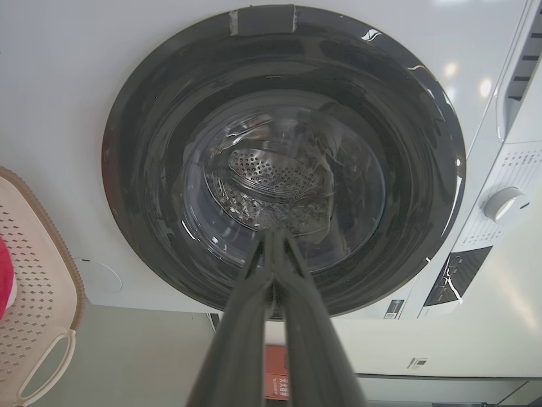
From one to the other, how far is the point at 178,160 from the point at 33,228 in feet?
0.751

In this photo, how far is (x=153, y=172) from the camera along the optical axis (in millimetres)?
410

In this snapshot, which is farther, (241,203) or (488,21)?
(241,203)

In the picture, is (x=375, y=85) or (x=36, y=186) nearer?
(x=375, y=85)

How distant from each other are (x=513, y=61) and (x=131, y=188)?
0.521 m

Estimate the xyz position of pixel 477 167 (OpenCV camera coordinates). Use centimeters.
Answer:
(30.1, -5.3, 39.5)

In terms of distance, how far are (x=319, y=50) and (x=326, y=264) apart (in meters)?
0.341

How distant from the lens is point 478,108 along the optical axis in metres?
0.347

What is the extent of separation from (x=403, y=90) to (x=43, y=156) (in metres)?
0.516

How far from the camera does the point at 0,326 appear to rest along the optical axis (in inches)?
16.42

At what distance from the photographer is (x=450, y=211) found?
387mm

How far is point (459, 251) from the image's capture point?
1.563 ft

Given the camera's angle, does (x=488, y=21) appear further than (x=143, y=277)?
No

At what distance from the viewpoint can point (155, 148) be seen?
0.392m

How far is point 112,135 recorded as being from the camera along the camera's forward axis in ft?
1.229

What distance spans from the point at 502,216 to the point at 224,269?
474mm

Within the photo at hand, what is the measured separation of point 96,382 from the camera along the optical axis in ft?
2.282

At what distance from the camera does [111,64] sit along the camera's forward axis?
351 millimetres

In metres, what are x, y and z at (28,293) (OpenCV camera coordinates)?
(-0.397, 0.147, 0.440)

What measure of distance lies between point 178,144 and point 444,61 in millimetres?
353

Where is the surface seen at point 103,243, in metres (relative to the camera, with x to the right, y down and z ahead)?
(-0.305, 0.074, 0.504)
